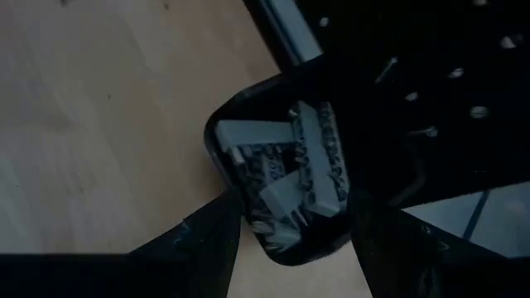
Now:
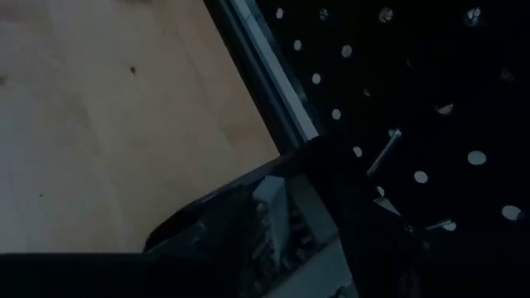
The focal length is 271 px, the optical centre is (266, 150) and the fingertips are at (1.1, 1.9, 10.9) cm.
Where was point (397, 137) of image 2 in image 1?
[393, 64]
